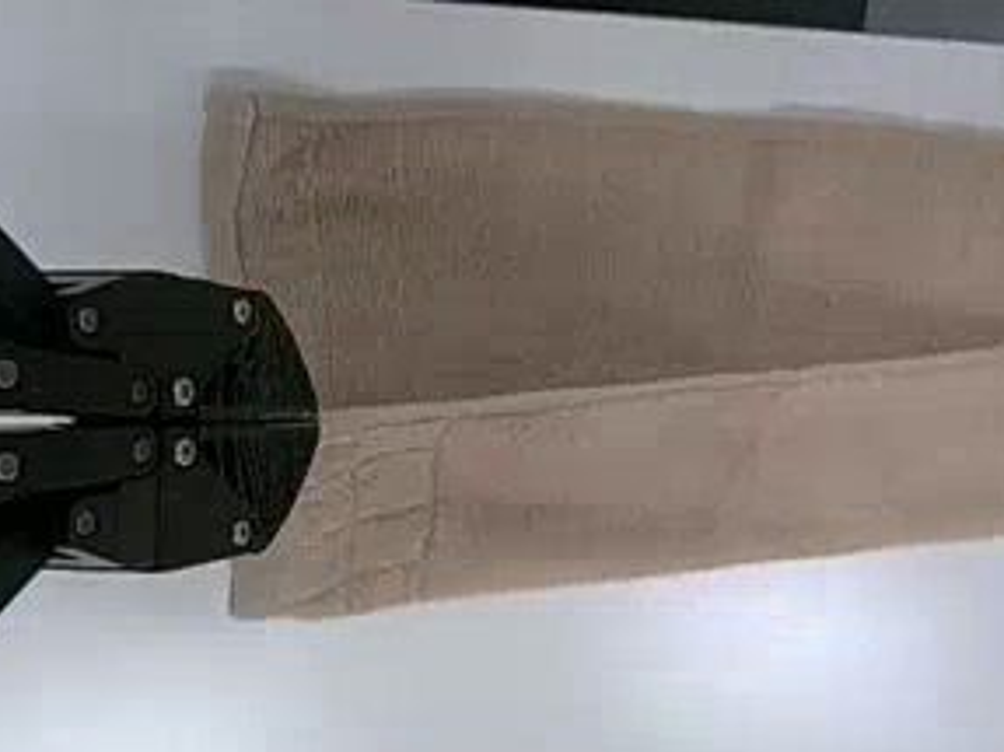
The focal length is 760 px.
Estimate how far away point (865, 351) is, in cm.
37.8
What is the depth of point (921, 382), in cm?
39.5
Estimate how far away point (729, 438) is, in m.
0.368
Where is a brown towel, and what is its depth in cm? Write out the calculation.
Position in the image: (704, 341)
Edges: (752, 117), (752, 557)
Size in the image = 557 - 117 = 440 px
Physical size ≈ 21.4 cm
Depth = focal length × physical size / size in the image = 760 × 21.4 / 440 = 37.0 cm
